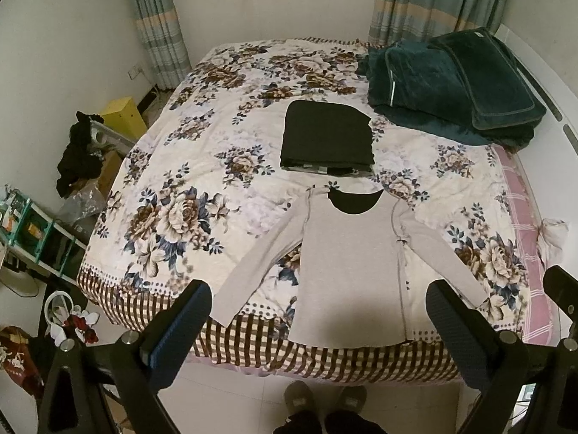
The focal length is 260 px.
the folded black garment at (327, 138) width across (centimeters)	29.5
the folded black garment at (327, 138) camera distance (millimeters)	824
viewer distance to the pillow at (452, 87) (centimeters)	92.8
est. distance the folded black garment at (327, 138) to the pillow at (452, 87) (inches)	24.8
